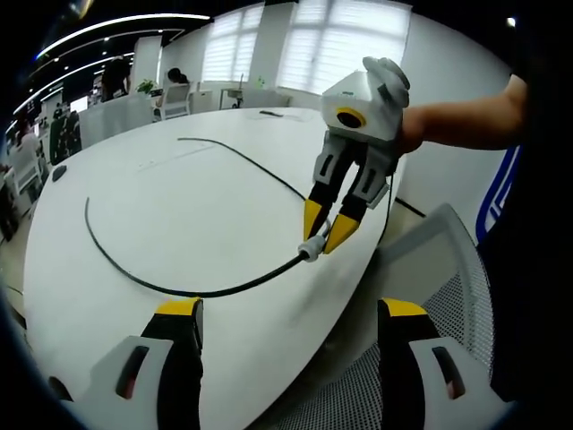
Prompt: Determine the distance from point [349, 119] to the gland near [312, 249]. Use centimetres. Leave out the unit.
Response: 13.1

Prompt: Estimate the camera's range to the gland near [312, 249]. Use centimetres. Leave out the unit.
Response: 19.3

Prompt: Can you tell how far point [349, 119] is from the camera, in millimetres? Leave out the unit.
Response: 146

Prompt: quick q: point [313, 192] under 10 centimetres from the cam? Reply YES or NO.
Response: NO

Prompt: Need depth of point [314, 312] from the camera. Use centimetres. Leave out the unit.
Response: 23.3

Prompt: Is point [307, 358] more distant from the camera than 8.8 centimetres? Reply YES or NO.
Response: YES

